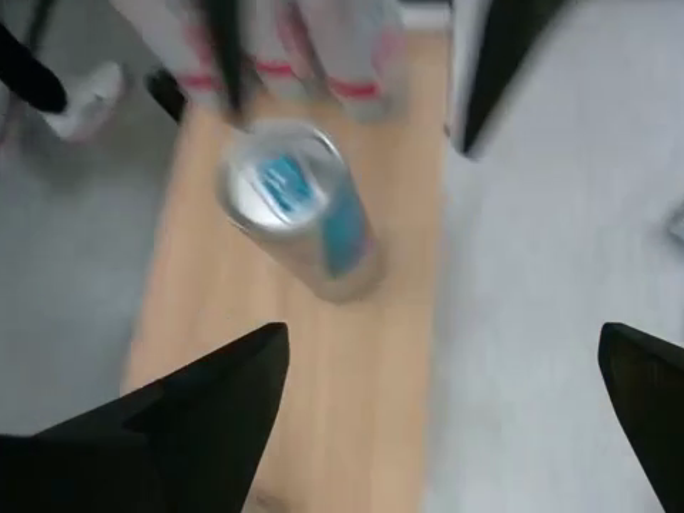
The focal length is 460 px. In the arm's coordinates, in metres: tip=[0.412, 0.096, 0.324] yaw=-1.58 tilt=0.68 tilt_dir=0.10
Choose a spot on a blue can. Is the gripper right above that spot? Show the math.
Blue can: at (299, 208)
Where the gripper would land: (443, 399)
Error right in the image: about -0.055 m
Error up in the image: about 0.062 m
Image right, in the arm's axes = (cos(yaw), sin(yaw)) = (cos(-1.58), sin(-1.58)) = (-0.009, -1.000)
Image up, in the arm's axes = (-sin(yaw), cos(yaw)) = (1.000, -0.009)
Move = error right * image right + error up * image up = -0.055 * (-0.009, -1.000) + 0.062 * (1.000, -0.009) = (0.062, 0.054) m
New position = tip + move = (0.412, 0.096) + (0.062, 0.054) = (0.474, 0.150) m
Distance to move = sqrt(0.062^2 + 0.054^2) = 0.082 m
Lined up (within 0.02 m)? 0.082 >= 0.02, so no
